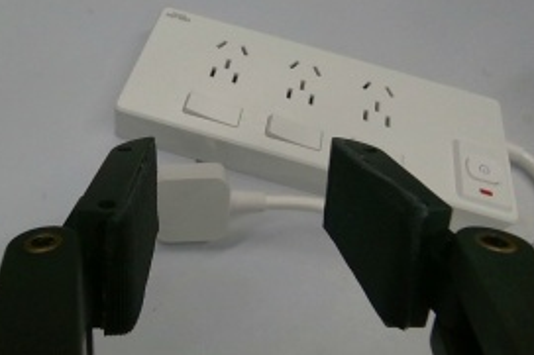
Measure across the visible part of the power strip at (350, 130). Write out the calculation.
Physical size ≈ 21.0 cm
Endpoints: (134, 70), (509, 175)
Size in the image = √((509 − 134)² + (175 − 70)²) = 389 px
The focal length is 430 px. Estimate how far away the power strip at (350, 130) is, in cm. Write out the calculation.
Depth = focal length × physical size / size in the image = 430 × 21.0 / 389 = 23.2 cm
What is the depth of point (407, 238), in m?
0.078
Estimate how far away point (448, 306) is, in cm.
7.5
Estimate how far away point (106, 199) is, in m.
0.080
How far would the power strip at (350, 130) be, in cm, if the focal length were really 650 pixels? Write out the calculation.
Depth = focal length × physical size / size in the image = 650 × 21.0 / 389 = 35.1 cm
